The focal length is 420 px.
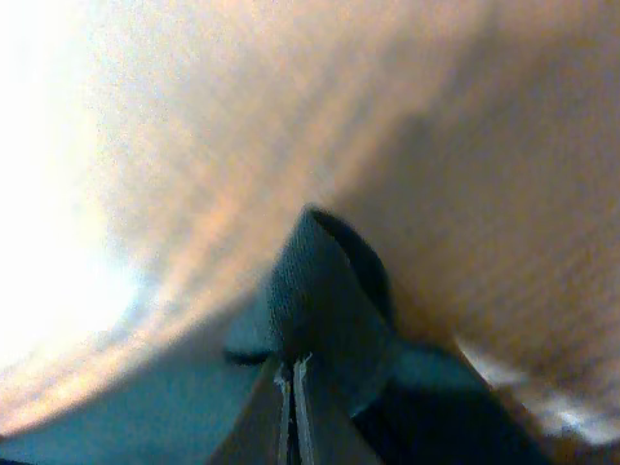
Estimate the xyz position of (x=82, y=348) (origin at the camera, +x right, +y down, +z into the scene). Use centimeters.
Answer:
(-13.0, 6.6, 23.1)

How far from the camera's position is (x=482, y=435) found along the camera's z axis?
121mm

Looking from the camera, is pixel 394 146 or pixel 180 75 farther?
pixel 180 75

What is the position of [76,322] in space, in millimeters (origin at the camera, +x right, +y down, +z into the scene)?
(-135, 52, 235)

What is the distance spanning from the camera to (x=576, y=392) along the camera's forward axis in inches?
4.37

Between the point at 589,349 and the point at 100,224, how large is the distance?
0.227 meters

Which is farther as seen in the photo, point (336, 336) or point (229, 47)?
point (229, 47)

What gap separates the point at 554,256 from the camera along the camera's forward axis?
0.379 ft

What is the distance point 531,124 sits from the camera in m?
0.121

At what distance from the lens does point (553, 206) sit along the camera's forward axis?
0.117 meters

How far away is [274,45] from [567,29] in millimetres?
104

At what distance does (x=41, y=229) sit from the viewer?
0.265 metres

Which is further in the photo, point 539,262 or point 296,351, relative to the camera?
point 296,351

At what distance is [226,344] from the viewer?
17.4 cm

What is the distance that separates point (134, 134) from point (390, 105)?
142mm

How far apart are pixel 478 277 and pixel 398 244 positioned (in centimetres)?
2.6

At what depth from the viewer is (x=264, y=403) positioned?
0.068 m

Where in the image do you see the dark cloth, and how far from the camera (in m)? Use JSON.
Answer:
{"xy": [319, 278], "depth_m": 0.150}
